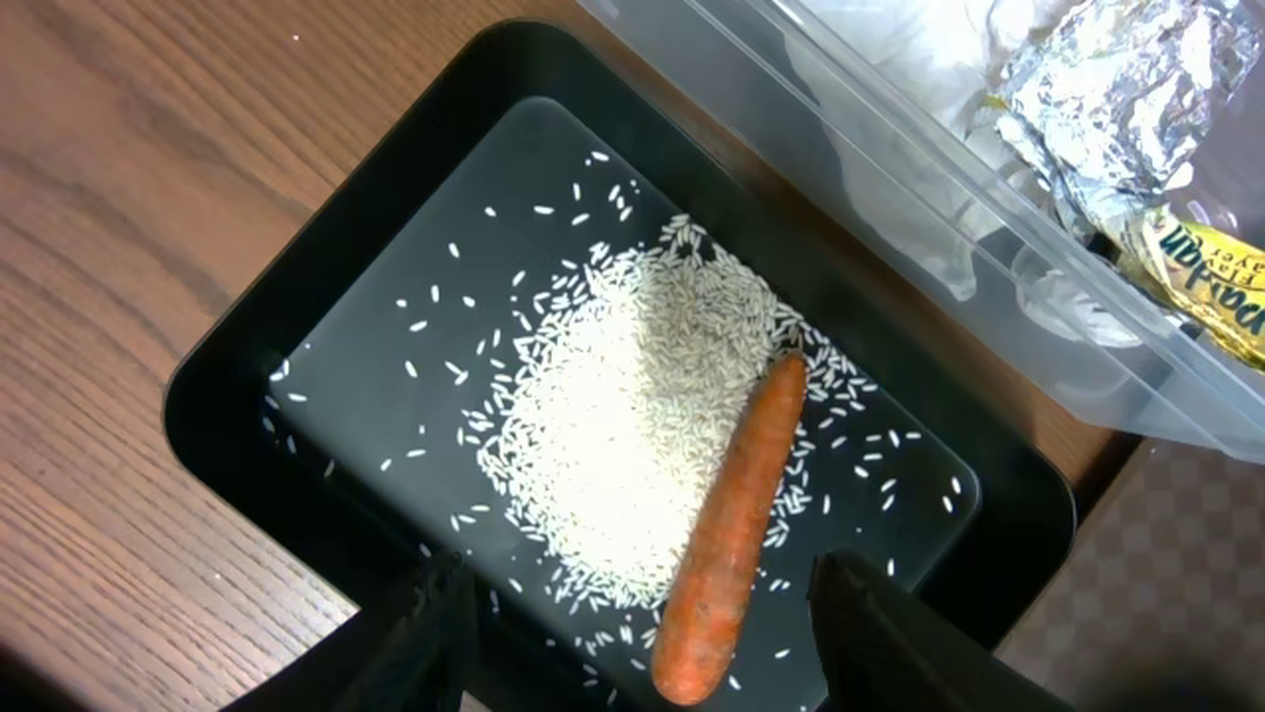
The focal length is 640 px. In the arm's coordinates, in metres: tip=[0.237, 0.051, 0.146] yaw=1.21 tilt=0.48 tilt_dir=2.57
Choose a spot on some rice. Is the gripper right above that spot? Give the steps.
Rice: pixel (615, 455)
Where the gripper would land: (592, 450)
Gap right in the picture ≈ 0.009 m
Gap up in the picture ≈ -0.002 m
Picture right, in the arm's axes = (cos(yaw), sin(yaw)) = (cos(1.21), sin(1.21)) = (0.353, 0.936)
Picture up, in the arm's axes = (-sin(yaw), cos(yaw)) = (-0.936, 0.353)
Move = gap right × picture right + gap up × picture up = 0.009 × (0.353, 0.936) + (-0.002) × (-0.936, 0.353) = (0.005, 0.008) m
Target = tip + move = (0.237, 0.051) + (0.005, 0.008) = (0.242, 0.059) m
Distance to move = √(0.005² + 0.008²) = 0.009 m
Lined up (within 0.02 m)? 0.009 < 0.02, so yes
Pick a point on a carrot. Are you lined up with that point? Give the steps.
Carrot: pixel (730, 523)
Where the gripper would land: (592, 450)
Gap right in the picture ≈ 0.048 m
Gap up in the picture ≈ -0.023 m
Picture right, in the arm's axes = (cos(yaw), sin(yaw)) = (cos(1.21), sin(1.21)) = (0.353, 0.936)
Picture up, in the arm's axes = (-sin(yaw), cos(yaw)) = (-0.936, 0.353)
Move = gap right × picture right + gap up × picture up = 0.048 × (0.353, 0.936) + (-0.023) × (-0.936, 0.353) = (0.038, 0.037) m
Target = tip + move = (0.237, 0.051) + (0.038, 0.037) = (0.275, 0.088) m
Distance to move = √(0.038² + 0.037²) = 0.053 m
Lined up (within 0.02 m)? 0.053 ≥ 0.02, so no
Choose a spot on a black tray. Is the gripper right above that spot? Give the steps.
Black tray: pixel (259, 376)
Where the gripper would land: (592, 450)
Gap right in the picture ≈ -0.123 m
Gap up in the picture ≈ 0.027 m
Picture right, in the arm's axes = (cos(yaw), sin(yaw)) = (cos(1.21), sin(1.21)) = (0.353, 0.936)
Picture up, in the arm's axes = (-sin(yaw), cos(yaw)) = (-0.936, 0.353)
Move = gap right × picture right + gap up × picture up = -0.123 × (0.353, 0.936) + 0.027 × (-0.936, 0.353) = (-0.069, -0.106) m
Target = tip + move = (0.237, 0.051) + (-0.069, -0.106) = (0.168, -0.055) m
Distance to move = √((-0.069)² + (-0.106)²) = 0.126 m
Lined up (within 0.02 m)? 0.126 ≥ 0.02, so no
